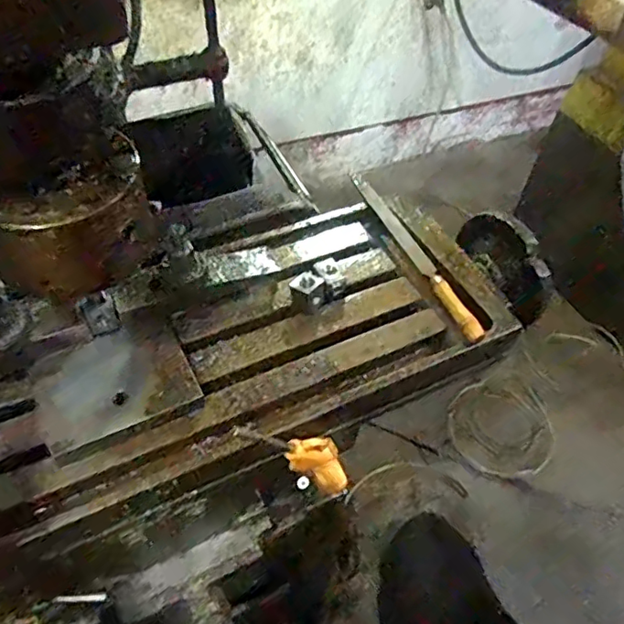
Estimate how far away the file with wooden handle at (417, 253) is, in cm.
64.3
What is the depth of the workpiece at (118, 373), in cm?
50.1
